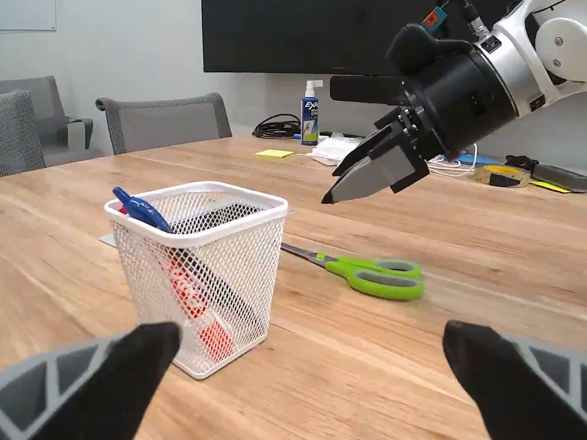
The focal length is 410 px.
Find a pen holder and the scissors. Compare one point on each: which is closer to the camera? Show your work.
Pen holder: pixel (203, 276), depth ≈ 23.8 cm
Scissors: pixel (388, 279), depth ≈ 39.2 cm
Comparison: 23.8 < 39.2
Closer to the camera: pen holder
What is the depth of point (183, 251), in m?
0.22
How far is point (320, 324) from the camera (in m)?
0.34
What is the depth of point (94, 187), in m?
0.71
